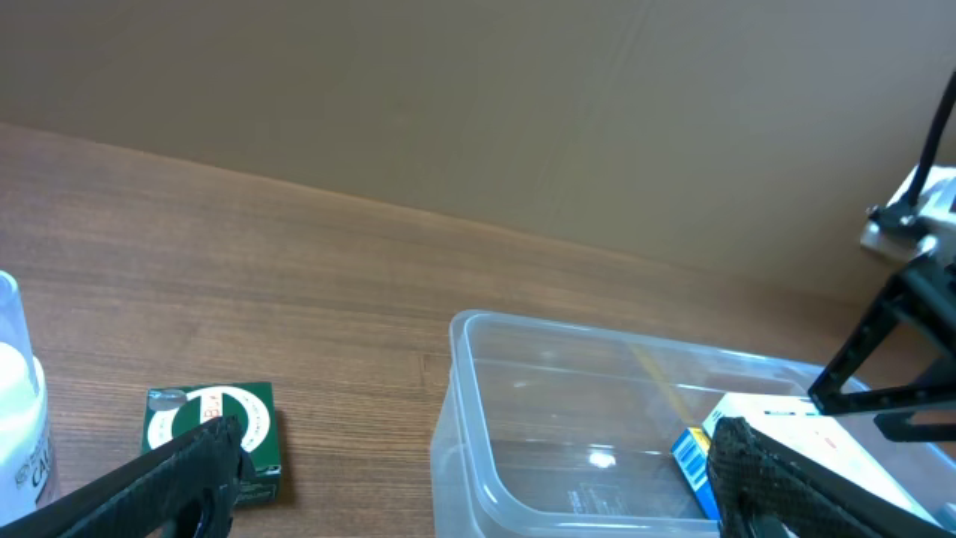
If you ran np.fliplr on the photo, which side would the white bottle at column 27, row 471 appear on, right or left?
right
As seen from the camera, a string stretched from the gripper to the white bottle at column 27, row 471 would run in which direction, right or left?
left
